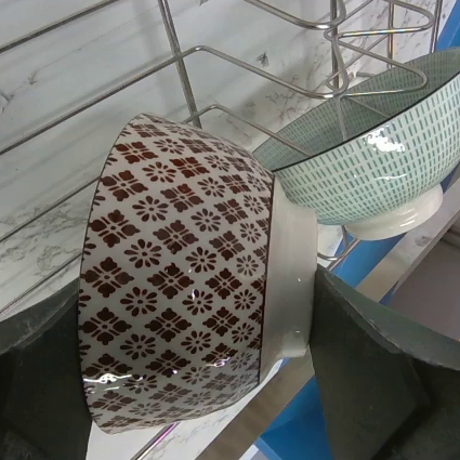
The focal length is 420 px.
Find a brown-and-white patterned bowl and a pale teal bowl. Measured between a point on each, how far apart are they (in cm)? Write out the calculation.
Brown-and-white patterned bowl: pixel (181, 276), depth ≈ 10.6 cm
Pale teal bowl: pixel (376, 162), depth ≈ 15.5 cm
Difference across the image ≈ 7.6 cm
Depth difference = 15.5 - 10.6 = 4.9 cm
Total distance = √(difference across the image² + depth difference²) = √(7.6² + 4.9²) = 9.0 cm
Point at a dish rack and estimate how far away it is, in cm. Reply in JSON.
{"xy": [181, 70], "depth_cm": 21.7}
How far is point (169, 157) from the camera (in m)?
0.119
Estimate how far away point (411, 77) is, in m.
0.216
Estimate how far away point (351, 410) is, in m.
0.092
